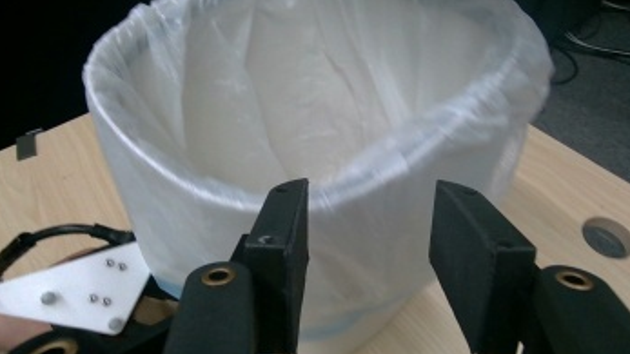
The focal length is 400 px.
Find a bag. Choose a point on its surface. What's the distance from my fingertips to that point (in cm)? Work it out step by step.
Where the fingertips would meet: at (363, 204), depth ~ 11.2 cm
Bag: at (349, 77), depth ~ 32.1 cm
Ahead = object depth - fingertip depth = 32.1 - 11.2 = 20.9 cm
Right of the fingertips ~ 0.6 cm
Down from the fingertips ~ -9.1 cm
Distance = sqrt(ahead**2 + right**2 + down**2) = sqrt(20.9**2 + 0.6**2 + (-9.1)**2) = 22.8 cm
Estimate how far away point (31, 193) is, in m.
0.453
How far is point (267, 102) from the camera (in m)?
0.321
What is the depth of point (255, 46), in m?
0.281
